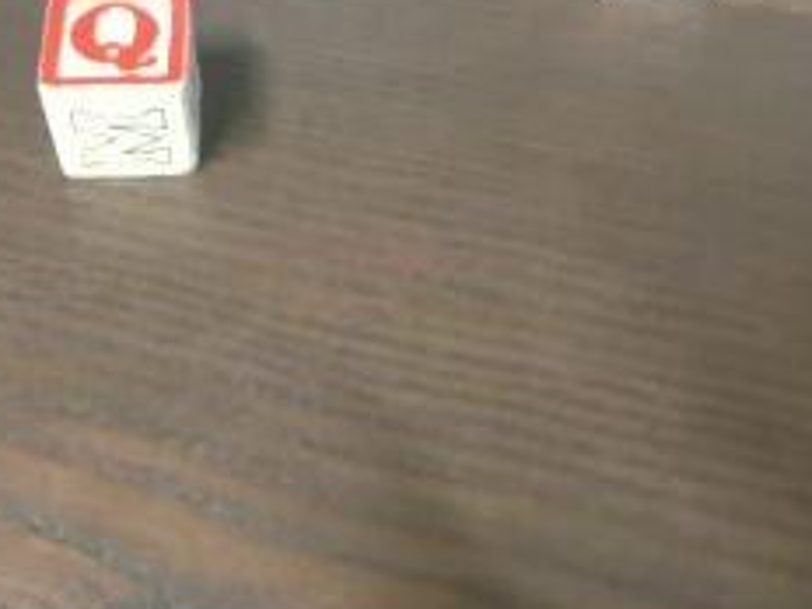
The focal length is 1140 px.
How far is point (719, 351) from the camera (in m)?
0.242
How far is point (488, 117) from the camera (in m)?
0.276
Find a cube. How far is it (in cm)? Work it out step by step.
Location: (117, 82)
Opposite edges: (40, 82), (197, 82)
Apparent size = 197 - 40 = 157 px
Physical size ≈ 3.2 cm
Distance = focal length · physical size / apparent size = 1140 · 3.2 / 157 = 23.2 cm
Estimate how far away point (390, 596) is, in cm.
20.6
